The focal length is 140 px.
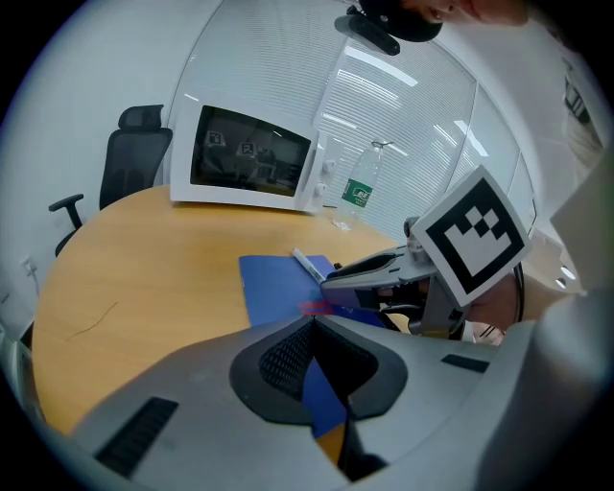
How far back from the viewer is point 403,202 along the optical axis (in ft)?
2.943

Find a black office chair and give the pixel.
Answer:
(129, 158)

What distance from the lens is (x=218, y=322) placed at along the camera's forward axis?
111 millimetres

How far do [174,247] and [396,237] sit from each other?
1216 mm

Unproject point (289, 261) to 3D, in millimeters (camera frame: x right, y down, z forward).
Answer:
(-31, 25, 225)

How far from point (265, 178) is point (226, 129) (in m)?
0.140

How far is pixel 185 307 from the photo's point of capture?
0.108m

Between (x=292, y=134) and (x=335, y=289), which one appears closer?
(x=335, y=289)

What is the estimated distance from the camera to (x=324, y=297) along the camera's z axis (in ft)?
0.572

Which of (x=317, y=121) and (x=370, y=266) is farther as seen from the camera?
(x=317, y=121)

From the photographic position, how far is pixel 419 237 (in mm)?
74

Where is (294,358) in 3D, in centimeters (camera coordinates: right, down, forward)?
(-0.9, 6.7, 7.3)

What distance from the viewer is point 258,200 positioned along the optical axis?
352 millimetres

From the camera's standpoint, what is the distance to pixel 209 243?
0.200m

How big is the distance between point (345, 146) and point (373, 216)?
49.1 centimetres

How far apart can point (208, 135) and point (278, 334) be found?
34.7 cm

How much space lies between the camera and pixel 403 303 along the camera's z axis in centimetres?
10.6
